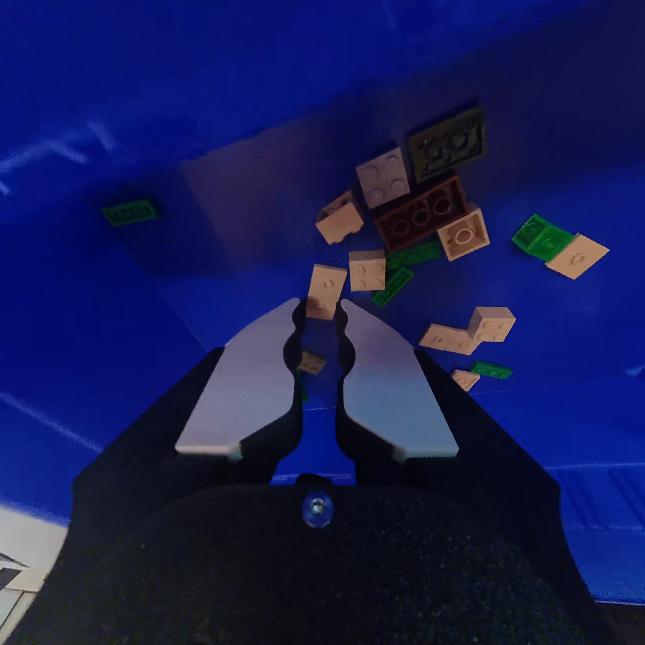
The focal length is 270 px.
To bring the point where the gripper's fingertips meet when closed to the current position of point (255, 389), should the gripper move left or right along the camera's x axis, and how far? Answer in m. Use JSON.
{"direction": "left", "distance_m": 0.018}

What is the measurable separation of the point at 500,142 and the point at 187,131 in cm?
10.6

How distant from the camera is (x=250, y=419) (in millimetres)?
69

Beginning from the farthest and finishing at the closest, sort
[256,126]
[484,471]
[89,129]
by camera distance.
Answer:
[256,126] > [484,471] > [89,129]

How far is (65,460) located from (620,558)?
24.4 cm

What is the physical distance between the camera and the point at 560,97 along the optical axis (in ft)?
0.286

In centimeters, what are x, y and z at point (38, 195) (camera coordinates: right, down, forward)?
(-7.9, -3.6, 7.6)

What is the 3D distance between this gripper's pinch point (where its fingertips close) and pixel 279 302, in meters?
0.024

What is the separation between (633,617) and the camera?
83.7cm

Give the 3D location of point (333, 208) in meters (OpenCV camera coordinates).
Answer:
(0.004, -0.046, 0.110)

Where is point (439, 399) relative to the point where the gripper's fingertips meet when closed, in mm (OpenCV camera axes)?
(34, 31, -67)

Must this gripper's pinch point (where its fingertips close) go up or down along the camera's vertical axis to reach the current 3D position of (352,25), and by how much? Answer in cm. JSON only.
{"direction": "up", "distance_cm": 5.5}

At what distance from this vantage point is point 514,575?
0.042 metres

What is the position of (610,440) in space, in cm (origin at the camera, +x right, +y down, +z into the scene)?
(16.2, 6.7, 15.3)

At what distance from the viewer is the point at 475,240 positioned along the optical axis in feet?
0.366

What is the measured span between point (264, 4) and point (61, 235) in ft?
0.388

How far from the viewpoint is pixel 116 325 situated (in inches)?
5.09

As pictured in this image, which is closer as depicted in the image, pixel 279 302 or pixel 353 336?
pixel 353 336

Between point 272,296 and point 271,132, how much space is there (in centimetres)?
7.5

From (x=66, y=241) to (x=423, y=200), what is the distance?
14.6 centimetres

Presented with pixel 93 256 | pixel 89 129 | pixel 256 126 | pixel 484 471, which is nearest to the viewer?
pixel 89 129

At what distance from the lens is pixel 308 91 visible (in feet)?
0.273

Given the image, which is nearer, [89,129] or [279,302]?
[89,129]

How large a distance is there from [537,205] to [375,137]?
7.1 centimetres

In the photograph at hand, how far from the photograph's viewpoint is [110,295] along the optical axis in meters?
0.128

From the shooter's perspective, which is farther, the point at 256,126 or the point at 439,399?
the point at 256,126

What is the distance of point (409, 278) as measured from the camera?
128mm
